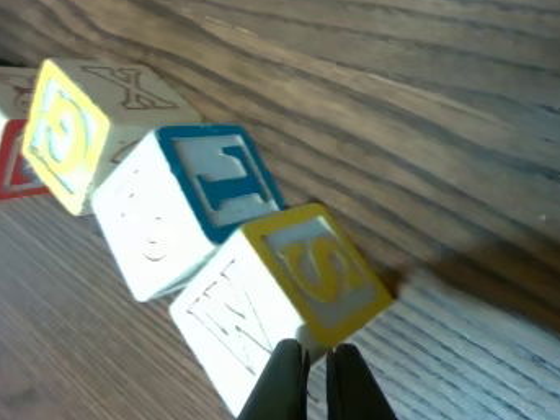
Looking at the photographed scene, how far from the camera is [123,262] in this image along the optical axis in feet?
0.425

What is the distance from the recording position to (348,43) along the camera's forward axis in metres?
0.117

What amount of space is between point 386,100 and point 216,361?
0.067 m

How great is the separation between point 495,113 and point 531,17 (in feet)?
0.063

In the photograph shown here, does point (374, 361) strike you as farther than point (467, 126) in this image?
Yes

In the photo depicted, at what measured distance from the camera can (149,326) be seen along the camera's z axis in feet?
0.583

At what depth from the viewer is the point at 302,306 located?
0.336 ft

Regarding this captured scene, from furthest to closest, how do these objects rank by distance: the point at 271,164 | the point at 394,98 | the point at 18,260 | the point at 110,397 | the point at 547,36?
the point at 18,260 → the point at 110,397 → the point at 271,164 → the point at 394,98 → the point at 547,36

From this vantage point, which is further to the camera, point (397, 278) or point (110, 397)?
point (110, 397)

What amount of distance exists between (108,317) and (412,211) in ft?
0.399

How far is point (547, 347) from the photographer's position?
102mm

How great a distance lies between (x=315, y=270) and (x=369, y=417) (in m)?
0.046

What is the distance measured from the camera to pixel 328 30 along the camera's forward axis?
0.120 metres

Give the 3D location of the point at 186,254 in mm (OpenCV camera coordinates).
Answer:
(-19, 9, 116)

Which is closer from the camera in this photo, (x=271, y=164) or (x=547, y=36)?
(x=547, y=36)

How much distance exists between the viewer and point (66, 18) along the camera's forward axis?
0.587 feet

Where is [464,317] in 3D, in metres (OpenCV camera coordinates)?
(0.040, 0.023, 0.111)

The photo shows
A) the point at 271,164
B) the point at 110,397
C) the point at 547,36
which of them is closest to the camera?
the point at 547,36

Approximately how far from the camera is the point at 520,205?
0.329 ft

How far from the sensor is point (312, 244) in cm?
11.6

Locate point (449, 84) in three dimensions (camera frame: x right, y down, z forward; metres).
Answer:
(0.035, -0.026, 0.105)

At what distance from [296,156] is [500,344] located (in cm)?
6.3
